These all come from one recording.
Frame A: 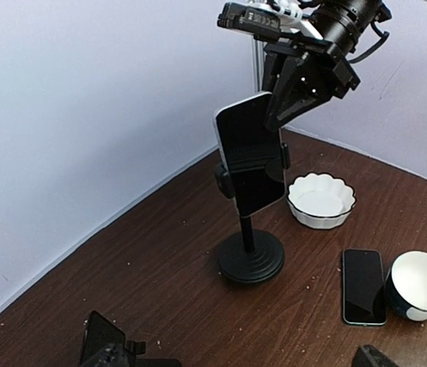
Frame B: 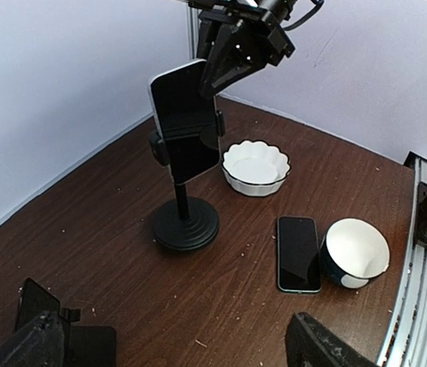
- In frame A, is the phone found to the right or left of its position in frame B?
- Right.
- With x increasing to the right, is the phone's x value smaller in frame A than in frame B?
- No.
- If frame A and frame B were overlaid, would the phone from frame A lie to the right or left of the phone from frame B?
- Right.
